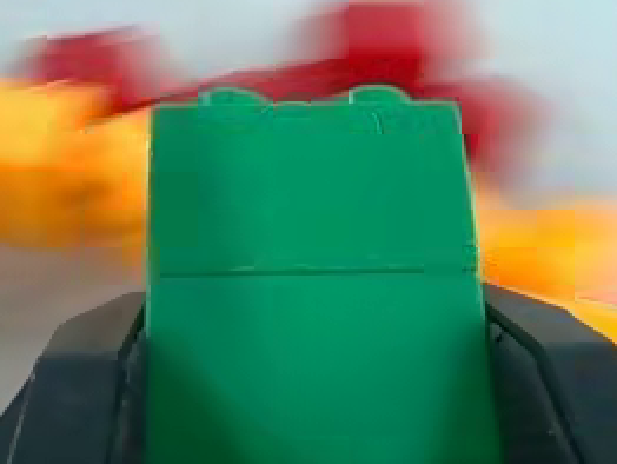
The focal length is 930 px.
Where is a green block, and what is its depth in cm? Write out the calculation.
Pixel: (316, 321)
Edges: (144, 313), (484, 308)
Size in the image = √((484 - 144)² + (313 - 308)²) = 340 px
Real size ≈ 3.3 cm
Distance = focal length × real size / size in the image = 930 × 3.3 / 340 = 9.0 cm
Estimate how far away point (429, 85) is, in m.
0.254
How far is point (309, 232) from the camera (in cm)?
9.2
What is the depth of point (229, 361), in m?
0.086
